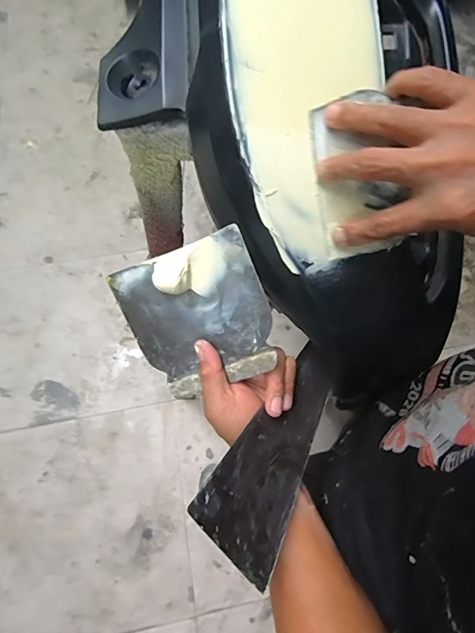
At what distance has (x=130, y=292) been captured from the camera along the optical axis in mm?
339

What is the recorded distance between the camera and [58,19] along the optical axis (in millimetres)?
2156

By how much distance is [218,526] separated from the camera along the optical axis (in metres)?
0.271

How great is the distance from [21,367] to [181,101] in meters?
1.310

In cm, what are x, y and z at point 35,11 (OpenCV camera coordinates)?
(-103.6, -158.2, 219.5)

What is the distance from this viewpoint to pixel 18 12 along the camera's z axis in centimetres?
219.6

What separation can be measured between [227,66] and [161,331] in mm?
200

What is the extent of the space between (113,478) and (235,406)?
111.9 centimetres

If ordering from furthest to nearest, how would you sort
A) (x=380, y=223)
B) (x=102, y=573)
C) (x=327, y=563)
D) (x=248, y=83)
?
(x=102, y=573) > (x=327, y=563) > (x=248, y=83) > (x=380, y=223)

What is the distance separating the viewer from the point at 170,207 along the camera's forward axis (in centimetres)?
46.2

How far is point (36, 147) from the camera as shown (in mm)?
1843

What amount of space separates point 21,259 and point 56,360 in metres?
0.452

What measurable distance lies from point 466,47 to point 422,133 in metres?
2.571

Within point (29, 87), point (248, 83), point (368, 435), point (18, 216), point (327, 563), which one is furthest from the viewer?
point (29, 87)

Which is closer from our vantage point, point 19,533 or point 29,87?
point 19,533

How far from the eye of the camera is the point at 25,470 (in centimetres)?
129.5

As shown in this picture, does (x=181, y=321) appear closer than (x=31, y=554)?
Yes

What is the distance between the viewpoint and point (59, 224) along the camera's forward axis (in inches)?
66.39

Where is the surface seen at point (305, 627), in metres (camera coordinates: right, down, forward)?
(0.052, 0.233, 0.311)

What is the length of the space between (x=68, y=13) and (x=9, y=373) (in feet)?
6.285

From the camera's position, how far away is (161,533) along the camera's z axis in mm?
1235

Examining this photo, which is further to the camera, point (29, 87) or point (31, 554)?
point (29, 87)

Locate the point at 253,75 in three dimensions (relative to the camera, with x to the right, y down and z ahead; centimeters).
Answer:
(1.2, -16.4, 27.9)
